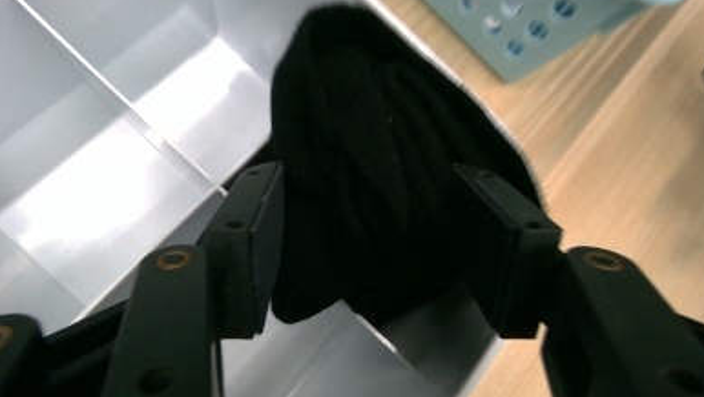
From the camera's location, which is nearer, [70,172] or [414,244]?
[414,244]

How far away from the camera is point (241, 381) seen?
17.1 centimetres

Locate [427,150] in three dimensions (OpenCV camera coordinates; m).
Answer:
(0.022, -0.014, 0.115)

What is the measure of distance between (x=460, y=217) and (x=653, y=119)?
0.245m

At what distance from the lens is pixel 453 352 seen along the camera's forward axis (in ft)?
0.397

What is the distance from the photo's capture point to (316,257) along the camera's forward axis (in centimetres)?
10.9

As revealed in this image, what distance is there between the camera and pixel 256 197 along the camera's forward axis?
0.089m

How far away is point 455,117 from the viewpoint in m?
0.124

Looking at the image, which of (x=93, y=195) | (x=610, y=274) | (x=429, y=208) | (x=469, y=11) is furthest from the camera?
(x=469, y=11)

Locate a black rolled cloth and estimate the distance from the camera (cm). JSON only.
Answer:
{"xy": [383, 148], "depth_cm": 10.7}

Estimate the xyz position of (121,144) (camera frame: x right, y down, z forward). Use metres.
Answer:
(-0.110, -0.026, 0.185)

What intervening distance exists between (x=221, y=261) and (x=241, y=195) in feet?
0.061

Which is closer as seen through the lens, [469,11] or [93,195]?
[93,195]

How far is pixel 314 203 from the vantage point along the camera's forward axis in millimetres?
112

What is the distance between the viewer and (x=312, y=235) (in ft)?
0.361

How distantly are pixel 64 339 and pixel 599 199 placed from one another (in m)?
0.263

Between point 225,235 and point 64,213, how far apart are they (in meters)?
0.144

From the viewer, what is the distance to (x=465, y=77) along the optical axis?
0.242m
